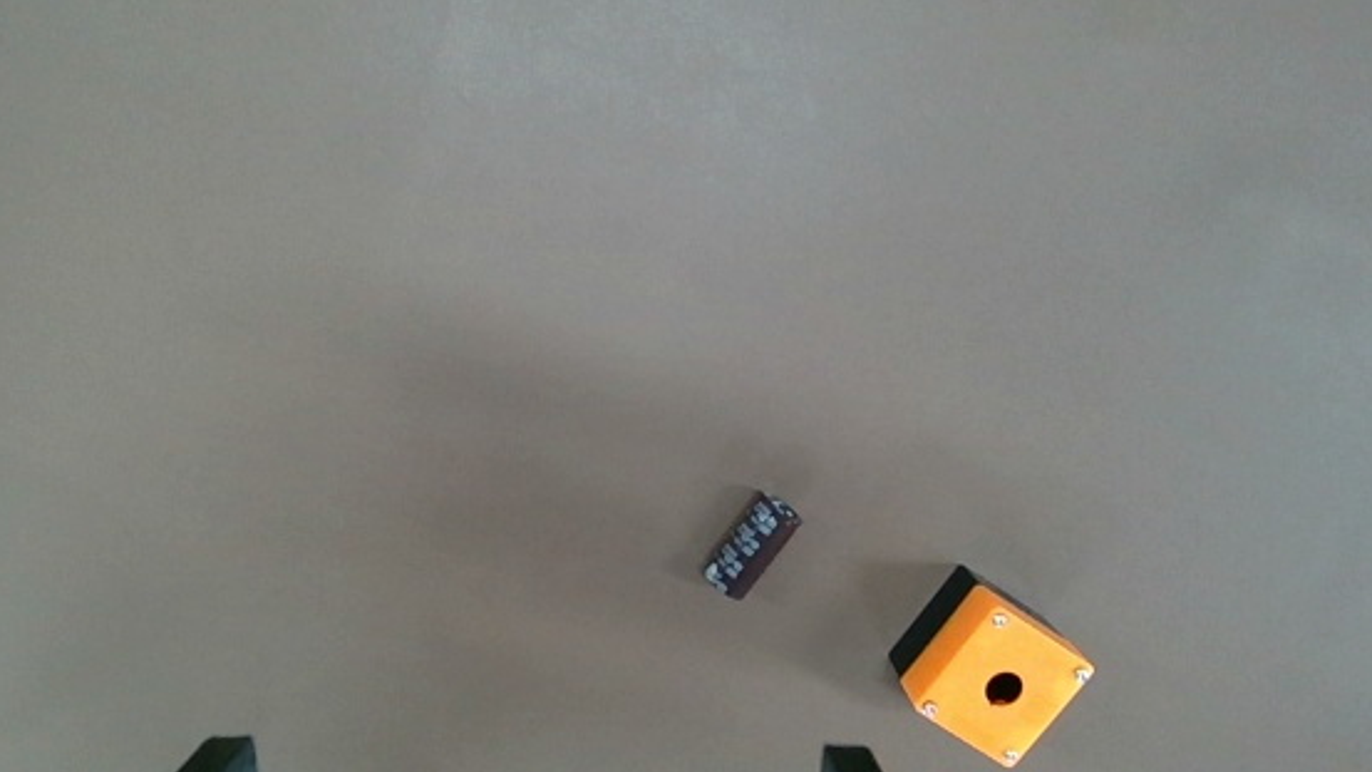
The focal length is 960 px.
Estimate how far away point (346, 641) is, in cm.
61.1
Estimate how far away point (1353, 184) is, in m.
0.529
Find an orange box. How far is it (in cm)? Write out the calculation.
Location: (983, 668)
Edges: (941, 726), (1031, 613)
Span in the image = sqrt((1031 - 941)^2 + (726 - 613)^2) = 144 px
Physical span ≈ 8.2 cm
Distance from the camera = focal length * physical span / span in the image = 960 * 8.2 / 144 = 54.7 cm
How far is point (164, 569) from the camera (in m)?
0.602
